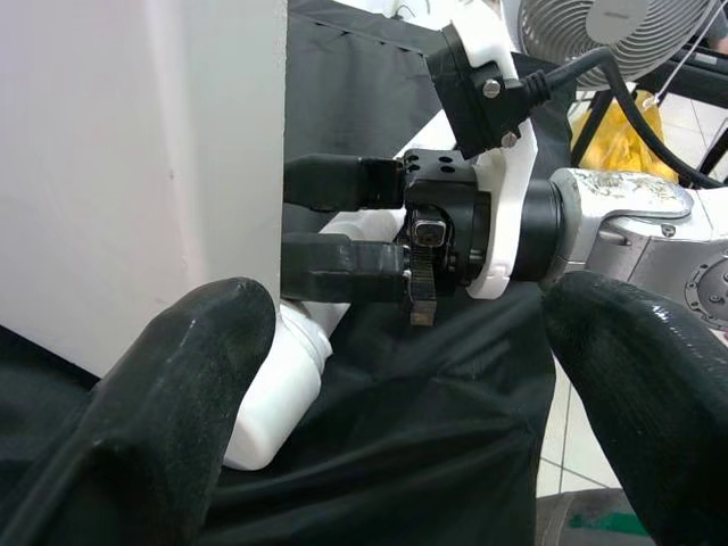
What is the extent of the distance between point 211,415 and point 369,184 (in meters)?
0.141

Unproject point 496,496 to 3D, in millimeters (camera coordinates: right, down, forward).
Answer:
(52, 96, 193)

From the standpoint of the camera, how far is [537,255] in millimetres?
188

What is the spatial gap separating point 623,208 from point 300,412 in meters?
0.146

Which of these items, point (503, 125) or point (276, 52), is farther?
point (503, 125)

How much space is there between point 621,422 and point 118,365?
7.7cm

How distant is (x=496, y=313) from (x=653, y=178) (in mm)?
104

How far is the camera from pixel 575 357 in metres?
0.088

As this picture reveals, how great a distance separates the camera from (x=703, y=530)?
0.199 feet

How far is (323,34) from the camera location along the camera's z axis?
0.548 metres

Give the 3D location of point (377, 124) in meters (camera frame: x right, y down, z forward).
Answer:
(0.004, -0.125, 0.398)

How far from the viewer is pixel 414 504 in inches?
7.07

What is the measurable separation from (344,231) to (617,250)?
0.112m

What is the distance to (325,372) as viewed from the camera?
0.211 m

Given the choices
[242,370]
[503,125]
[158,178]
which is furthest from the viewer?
[503,125]

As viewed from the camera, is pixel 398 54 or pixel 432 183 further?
pixel 398 54

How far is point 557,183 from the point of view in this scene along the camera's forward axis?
19.6cm

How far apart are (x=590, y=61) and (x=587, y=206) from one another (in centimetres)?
5.3

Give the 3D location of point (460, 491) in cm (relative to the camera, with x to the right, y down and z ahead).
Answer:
(3.6, 9.2, 18.8)

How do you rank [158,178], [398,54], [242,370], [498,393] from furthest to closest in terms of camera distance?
[398,54]
[498,393]
[158,178]
[242,370]

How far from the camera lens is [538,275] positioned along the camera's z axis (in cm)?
19.9

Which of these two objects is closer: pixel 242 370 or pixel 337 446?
pixel 242 370

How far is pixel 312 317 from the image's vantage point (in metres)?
0.181
